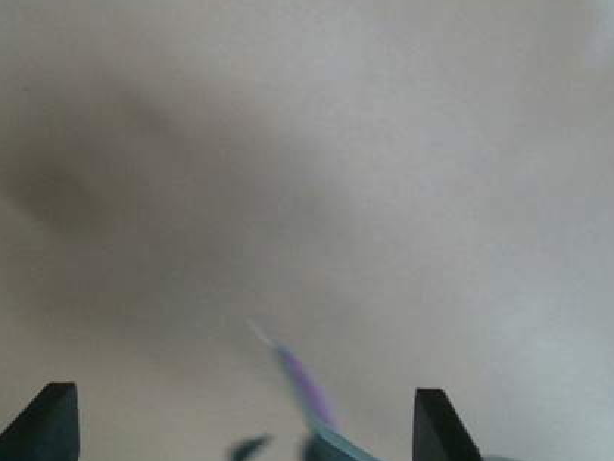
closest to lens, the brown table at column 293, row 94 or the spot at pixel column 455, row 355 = the brown table at column 293, row 94
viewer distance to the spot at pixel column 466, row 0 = 44.5 cm
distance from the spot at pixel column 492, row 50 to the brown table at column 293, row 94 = 17.3 cm
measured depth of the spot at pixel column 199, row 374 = 56.5 cm
